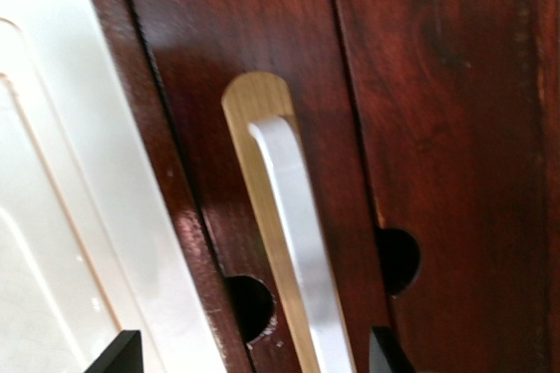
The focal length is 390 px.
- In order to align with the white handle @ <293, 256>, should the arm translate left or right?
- Right
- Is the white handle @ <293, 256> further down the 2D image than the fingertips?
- No
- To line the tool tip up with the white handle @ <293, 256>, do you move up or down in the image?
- Up
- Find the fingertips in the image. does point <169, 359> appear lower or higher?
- Lower
